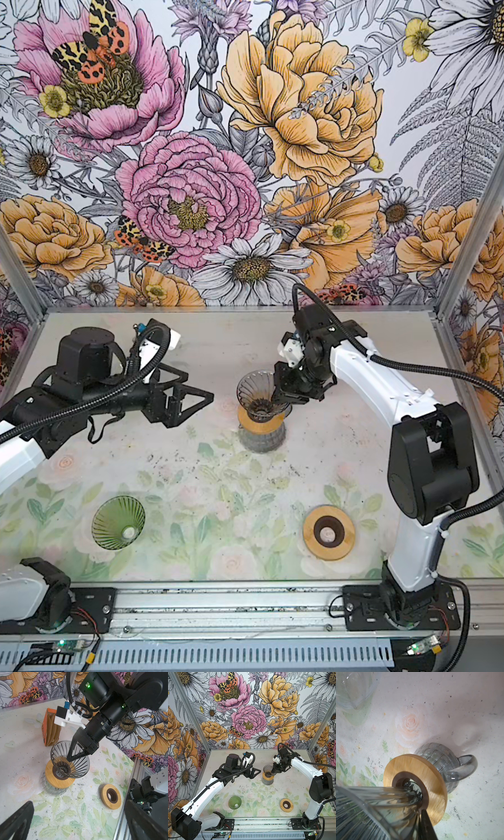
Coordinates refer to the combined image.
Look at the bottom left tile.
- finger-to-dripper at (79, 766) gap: 19.7 centimetres.
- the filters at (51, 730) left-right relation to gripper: Left.
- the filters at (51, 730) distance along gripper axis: 36.6 centimetres.
